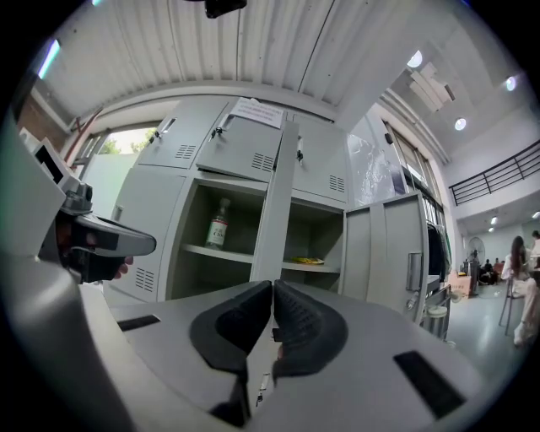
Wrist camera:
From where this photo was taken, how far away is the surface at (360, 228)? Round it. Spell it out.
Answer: thirty-six centimetres
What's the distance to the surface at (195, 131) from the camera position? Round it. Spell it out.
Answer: forty-one centimetres
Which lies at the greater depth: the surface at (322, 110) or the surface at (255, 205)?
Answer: the surface at (322, 110)
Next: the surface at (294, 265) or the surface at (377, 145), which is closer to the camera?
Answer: the surface at (294, 265)
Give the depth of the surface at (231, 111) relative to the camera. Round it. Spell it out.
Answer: forty-two centimetres
